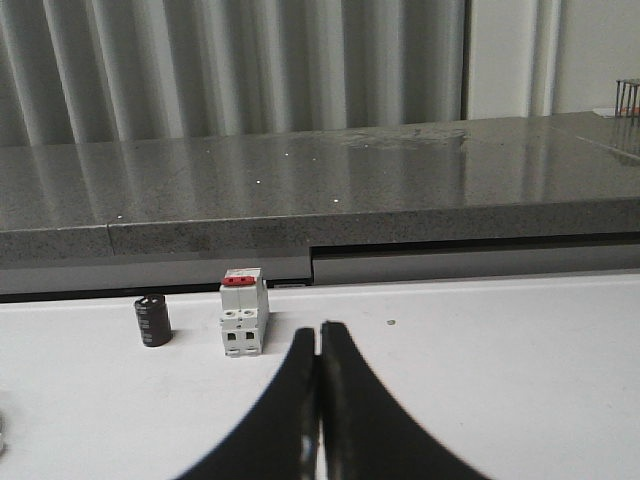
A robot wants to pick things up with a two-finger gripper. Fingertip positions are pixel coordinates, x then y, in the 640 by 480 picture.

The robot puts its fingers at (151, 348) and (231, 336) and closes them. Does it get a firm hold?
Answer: No

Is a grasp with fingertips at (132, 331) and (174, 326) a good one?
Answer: Yes

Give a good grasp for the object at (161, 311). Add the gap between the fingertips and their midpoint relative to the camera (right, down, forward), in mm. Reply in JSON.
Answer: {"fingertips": [[127, 343], [183, 311]], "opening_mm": 69, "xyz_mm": [-165, 101, 509]}

